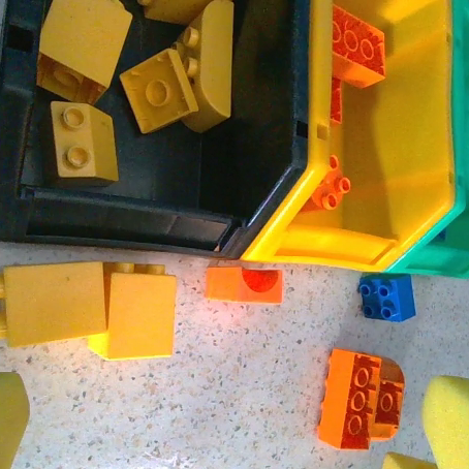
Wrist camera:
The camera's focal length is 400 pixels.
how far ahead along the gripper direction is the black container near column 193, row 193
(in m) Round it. About 0.15 m.
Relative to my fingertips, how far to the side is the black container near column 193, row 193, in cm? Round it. My estimate is 2 cm left.
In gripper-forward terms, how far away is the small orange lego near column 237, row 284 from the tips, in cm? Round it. That'd be 11 cm.
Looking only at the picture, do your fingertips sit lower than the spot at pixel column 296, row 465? No.
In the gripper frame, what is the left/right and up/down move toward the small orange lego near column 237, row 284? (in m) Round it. Move the gripper 0.01 m right and 0.04 m down.
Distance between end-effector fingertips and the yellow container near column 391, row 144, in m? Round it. That's about 0.23 m.
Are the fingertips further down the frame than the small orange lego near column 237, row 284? Yes.
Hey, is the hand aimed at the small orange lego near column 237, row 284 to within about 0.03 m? No
